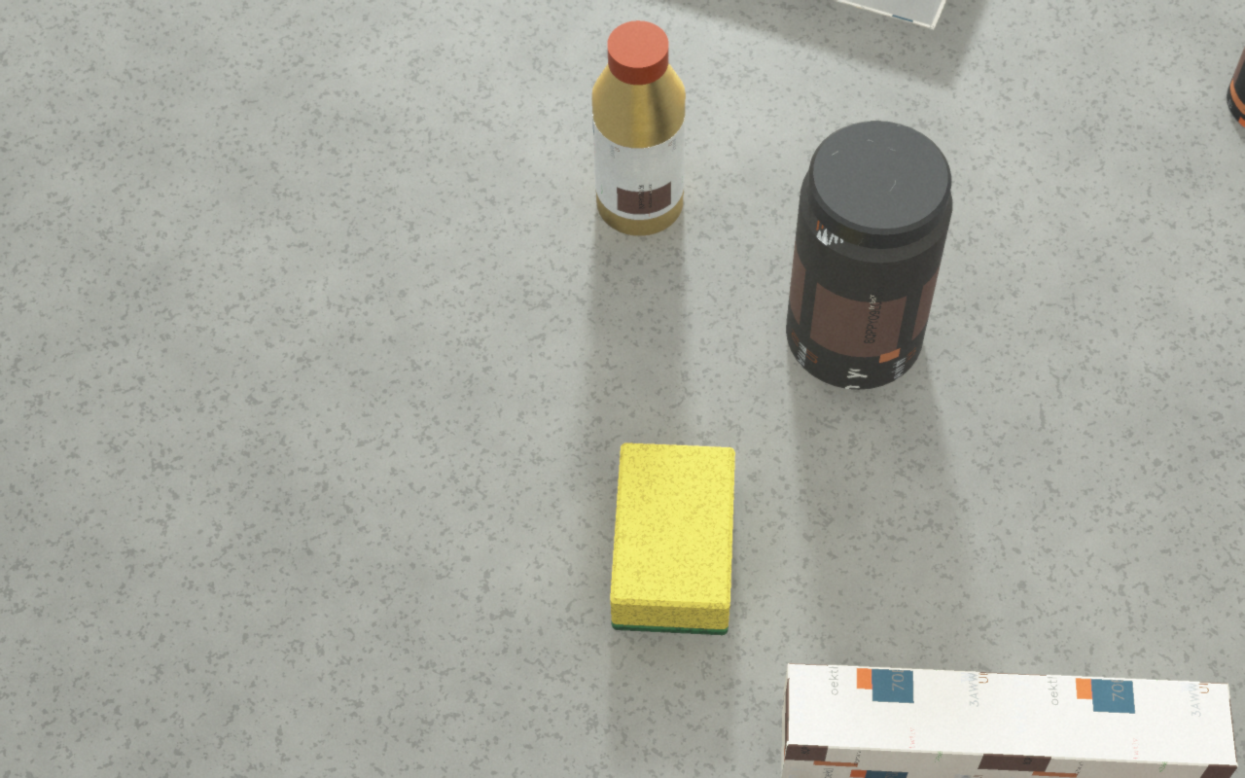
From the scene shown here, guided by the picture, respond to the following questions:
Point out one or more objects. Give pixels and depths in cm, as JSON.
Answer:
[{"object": "box", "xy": [1000, 725], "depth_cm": 84.0}, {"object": "bottle", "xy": [639, 132], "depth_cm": 95.6}]

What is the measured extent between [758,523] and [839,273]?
0.13m

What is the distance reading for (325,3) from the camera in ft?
3.68

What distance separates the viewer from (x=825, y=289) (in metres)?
0.91

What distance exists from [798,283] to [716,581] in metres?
0.15

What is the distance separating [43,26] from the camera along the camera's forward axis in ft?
3.66

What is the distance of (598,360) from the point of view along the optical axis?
0.99 m

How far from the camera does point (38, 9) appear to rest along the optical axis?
3.679 feet

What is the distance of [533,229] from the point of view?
1035mm

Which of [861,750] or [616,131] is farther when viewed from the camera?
[616,131]

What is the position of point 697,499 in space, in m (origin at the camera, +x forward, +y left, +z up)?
(0.912, -0.036, -0.052)

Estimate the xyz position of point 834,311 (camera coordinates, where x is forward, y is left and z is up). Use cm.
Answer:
(92.0, -10.1, 3.7)

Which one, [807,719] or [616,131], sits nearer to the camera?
[807,719]

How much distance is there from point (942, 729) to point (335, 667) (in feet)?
0.93

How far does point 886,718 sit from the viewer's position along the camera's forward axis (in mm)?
842

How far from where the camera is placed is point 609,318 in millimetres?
1005

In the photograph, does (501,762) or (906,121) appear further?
(906,121)

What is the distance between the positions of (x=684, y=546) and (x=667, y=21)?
354mm
